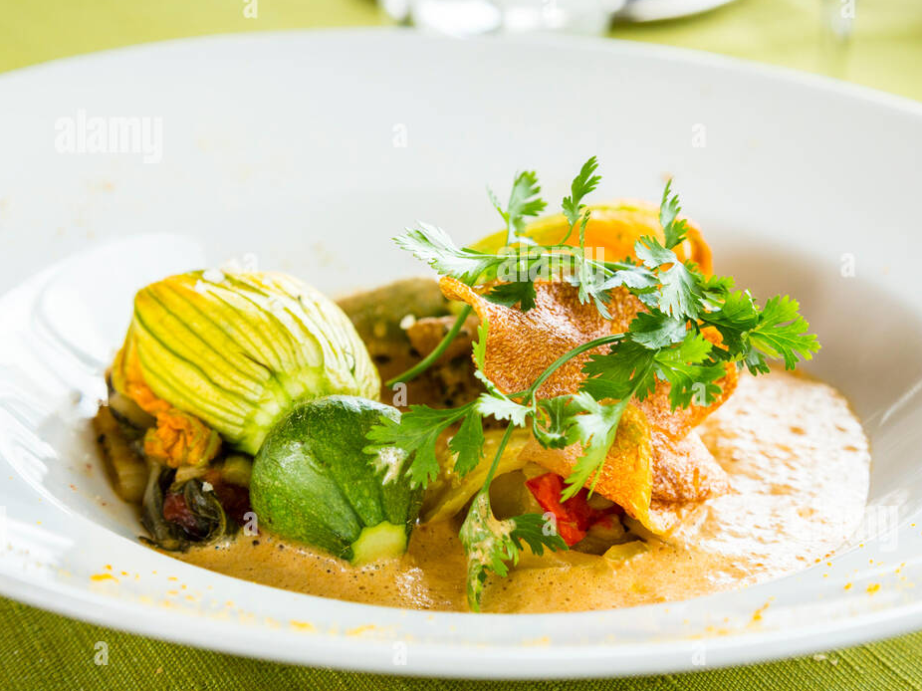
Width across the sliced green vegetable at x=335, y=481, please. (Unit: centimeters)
3.4 centimetres
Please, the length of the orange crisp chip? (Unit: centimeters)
7.0 centimetres
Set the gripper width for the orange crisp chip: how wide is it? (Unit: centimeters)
3.9 centimetres
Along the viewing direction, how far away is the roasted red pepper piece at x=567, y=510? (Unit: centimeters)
41.9 centimetres
